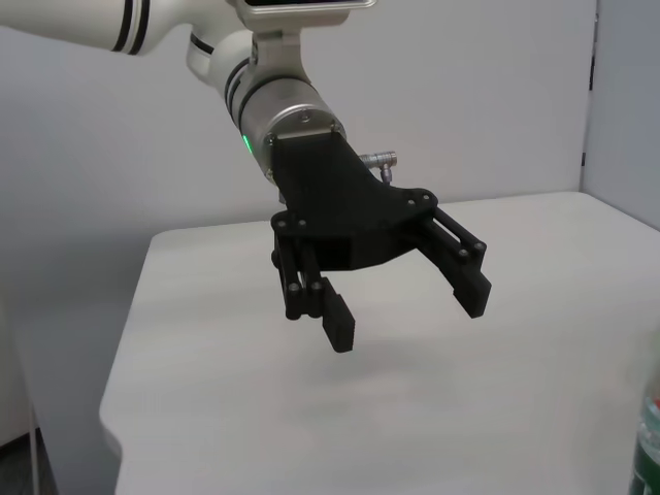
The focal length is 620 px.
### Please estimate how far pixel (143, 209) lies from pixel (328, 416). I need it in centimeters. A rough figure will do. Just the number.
48

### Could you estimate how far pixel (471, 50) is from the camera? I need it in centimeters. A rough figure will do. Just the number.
81

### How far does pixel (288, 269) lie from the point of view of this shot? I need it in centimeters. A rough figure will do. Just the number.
32

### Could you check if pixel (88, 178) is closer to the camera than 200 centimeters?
Yes.

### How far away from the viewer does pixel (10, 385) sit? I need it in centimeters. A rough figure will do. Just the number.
113

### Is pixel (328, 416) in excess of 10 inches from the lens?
Yes.

